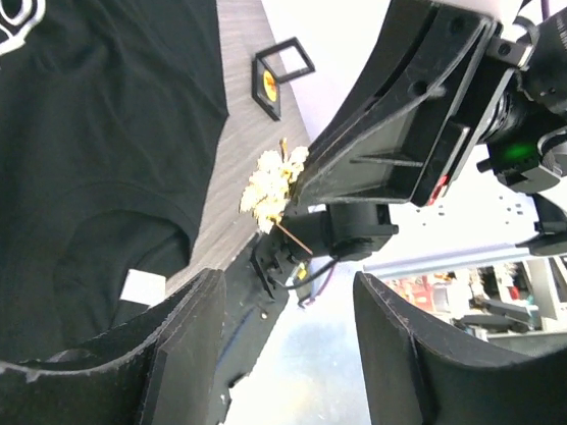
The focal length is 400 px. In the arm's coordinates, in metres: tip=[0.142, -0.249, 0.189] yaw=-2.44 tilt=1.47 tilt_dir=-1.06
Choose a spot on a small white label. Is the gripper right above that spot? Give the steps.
Small white label: at (145, 287)
Where the gripper would land: (13, 326)
Error right in the picture ≈ 0.082 m
Error up in the picture ≈ 0.046 m
Picture right, in the arm's axes = (cos(yaw), sin(yaw)) = (cos(-2.44), sin(-2.44)) = (-0.764, -0.645)
Picture up, in the arm's axes = (-sin(yaw), cos(yaw)) = (0.645, -0.764)
Move = error right * picture right + error up * picture up = 0.082 * (-0.764, -0.645) + 0.046 * (0.645, -0.764) = (-0.033, -0.088) m
Target = tip + move = (0.142, -0.249) + (-0.033, -0.088) = (0.109, -0.337) m
Distance to move = sqrt((-0.033)^2 + (-0.088)^2) = 0.094 m
Lined up (within 0.02 m)? 0.094 >= 0.02, so no
